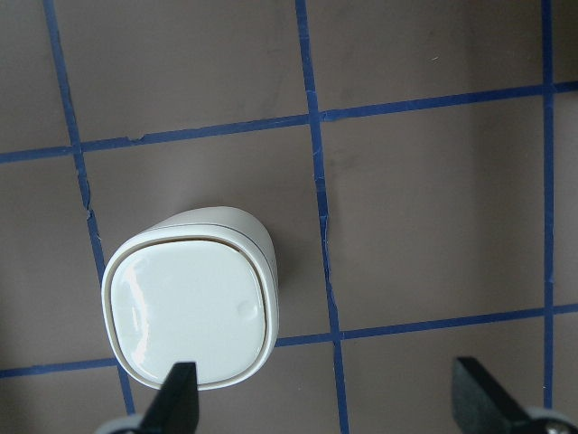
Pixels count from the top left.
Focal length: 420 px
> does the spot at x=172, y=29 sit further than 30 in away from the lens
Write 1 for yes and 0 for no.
0
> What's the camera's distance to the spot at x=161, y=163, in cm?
roughly 42.7 cm
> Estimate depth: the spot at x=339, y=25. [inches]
roughly 15.9 in
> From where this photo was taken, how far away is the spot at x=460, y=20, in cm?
roughly 40.4 cm
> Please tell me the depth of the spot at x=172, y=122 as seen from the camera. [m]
roughly 0.419 m
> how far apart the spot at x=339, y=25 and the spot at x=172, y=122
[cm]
roughly 19.0 cm
